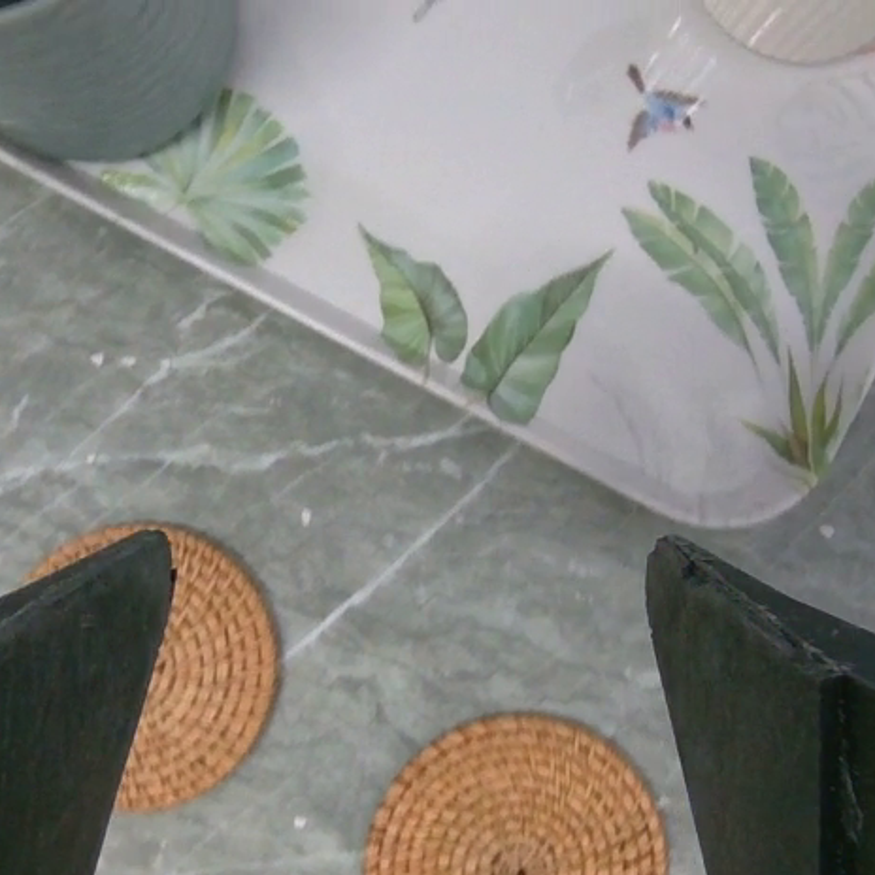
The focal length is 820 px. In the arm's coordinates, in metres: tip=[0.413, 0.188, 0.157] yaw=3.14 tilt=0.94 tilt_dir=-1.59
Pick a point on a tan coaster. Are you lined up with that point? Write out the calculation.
Tan coaster: at (515, 821)
Going straight down, the gripper lands at: (412, 528)
Error right in the picture ≈ 0.037 m
Error up in the picture ≈ -0.103 m
Picture right, in the arm's axes = (cos(yaw), sin(yaw)) = (cos(3.14), sin(3.14)) = (-1.000, 0.002)
Picture up, in the arm's axes = (-sin(yaw), cos(yaw)) = (-0.002, -1.000)
Move = error right × picture right + error up × picture up = 0.037 × (-1.000, 0.002) + (-0.103) × (-0.002, -1.000) = (-0.037, 0.103) m
Target = tip + move = (0.413, 0.188) + (-0.037, 0.103) = (0.376, 0.291) m
Distance to move = √((-0.037)² + 0.103²) = 0.109 m
Lined up (within 0.02 m)? 0.109 ≥ 0.02, so no
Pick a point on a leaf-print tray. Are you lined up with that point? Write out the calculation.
Leaf-print tray: at (598, 215)
Going straight down, the gripper lands at: (412, 528)
Error right in the picture ≈ 0.067 m
Error up in the picture ≈ 0.113 m
Picture right, in the arm's axes = (cos(yaw), sin(yaw)) = (cos(3.14), sin(3.14)) = (-1.000, 0.002)
Picture up, in the arm's axes = (-sin(yaw), cos(yaw)) = (-0.002, -1.000)
Move = error right × picture right + error up × picture up = 0.067 × (-1.000, 0.002) + 0.113 × (-0.002, -1.000) = (-0.067, -0.113) m
Target = tip + move = (0.413, 0.188) + (-0.067, -0.113) = (0.346, 0.075) m
Distance to move = √((-0.067)² + (-0.113)²) = 0.131 m
Lined up (within 0.02 m)? 0.131 ≥ 0.02, so no
